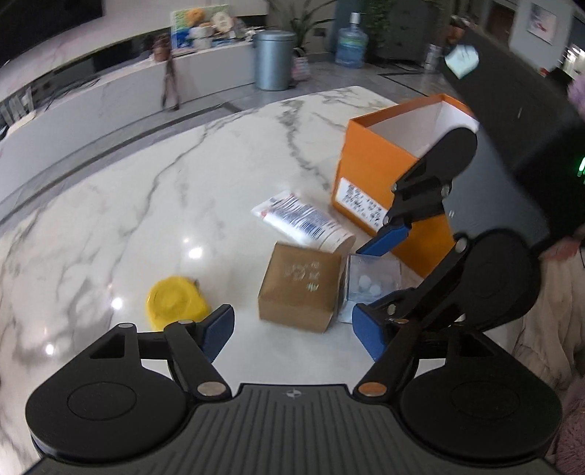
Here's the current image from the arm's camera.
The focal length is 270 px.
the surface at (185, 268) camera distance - 10.3 in
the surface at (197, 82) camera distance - 55.4 in
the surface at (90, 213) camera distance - 11.8 in
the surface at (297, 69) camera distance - 65.8 in
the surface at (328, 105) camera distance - 21.4 in
